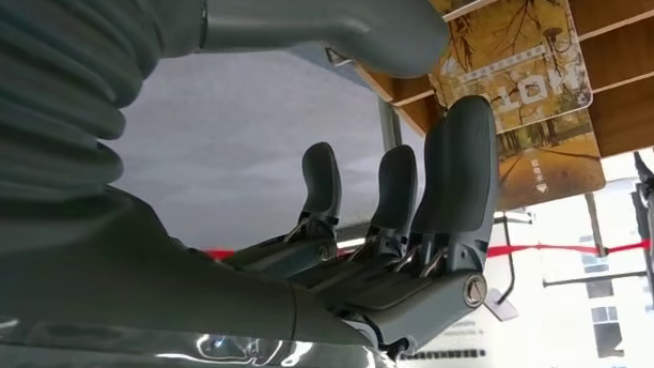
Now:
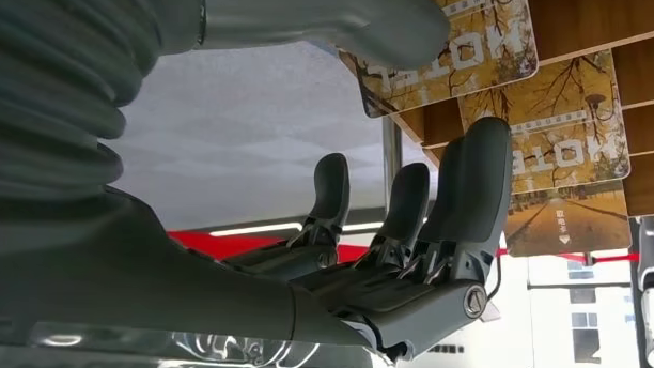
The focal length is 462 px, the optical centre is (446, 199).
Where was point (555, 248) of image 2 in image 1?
[534, 200]
